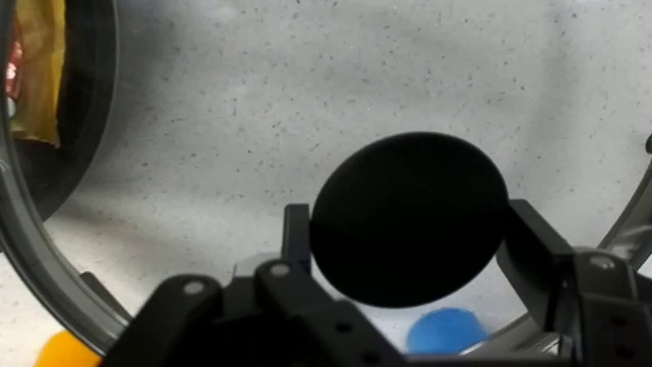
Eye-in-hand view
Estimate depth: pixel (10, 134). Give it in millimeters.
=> 192 millimeters
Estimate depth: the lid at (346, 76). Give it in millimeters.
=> 302 millimeters
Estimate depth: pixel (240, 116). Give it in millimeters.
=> 305 millimeters
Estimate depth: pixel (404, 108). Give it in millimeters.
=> 317 millimeters
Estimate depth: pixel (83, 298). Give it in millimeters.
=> 218 millimeters
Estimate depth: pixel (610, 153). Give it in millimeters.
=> 354 millimeters
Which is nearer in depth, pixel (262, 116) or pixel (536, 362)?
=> pixel (536, 362)
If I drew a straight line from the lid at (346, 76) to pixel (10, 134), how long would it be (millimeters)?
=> 170 millimeters
